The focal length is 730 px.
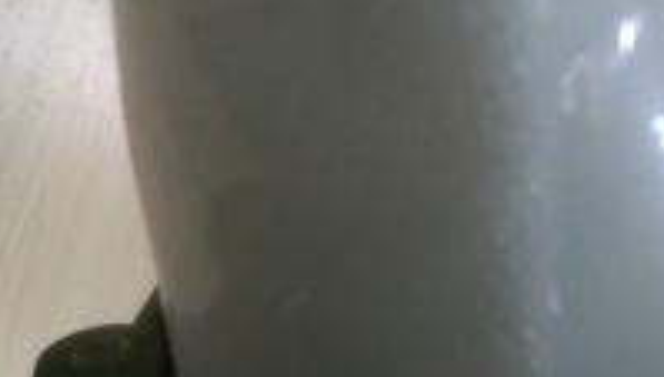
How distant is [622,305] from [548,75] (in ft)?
0.070

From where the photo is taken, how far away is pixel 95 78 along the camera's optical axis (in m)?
0.300

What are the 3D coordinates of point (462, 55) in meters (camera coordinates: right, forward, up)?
(0.010, 0.055, 0.010)

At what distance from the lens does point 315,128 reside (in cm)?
5.8

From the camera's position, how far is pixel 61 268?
0.323 m

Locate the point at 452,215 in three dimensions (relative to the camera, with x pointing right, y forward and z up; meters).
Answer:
(0.010, 0.057, -0.002)

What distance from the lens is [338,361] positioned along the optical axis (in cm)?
6.2

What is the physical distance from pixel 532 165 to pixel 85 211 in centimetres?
29.8

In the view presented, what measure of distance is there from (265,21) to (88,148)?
0.272 m

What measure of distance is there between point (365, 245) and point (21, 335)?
0.934 ft

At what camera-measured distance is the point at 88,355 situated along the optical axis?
0.077 meters

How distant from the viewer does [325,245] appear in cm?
6.0

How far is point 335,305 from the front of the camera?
0.199 ft

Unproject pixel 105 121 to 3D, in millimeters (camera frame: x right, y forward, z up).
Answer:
(-97, 320, 29)

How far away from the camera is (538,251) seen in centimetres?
5.8

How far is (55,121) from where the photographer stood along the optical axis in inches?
11.04

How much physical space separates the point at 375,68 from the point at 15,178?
240 millimetres
